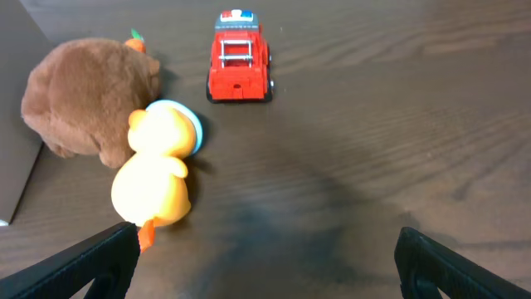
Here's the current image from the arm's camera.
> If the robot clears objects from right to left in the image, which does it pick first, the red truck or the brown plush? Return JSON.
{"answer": "the red truck"}
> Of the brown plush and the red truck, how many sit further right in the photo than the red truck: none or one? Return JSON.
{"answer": "none"}
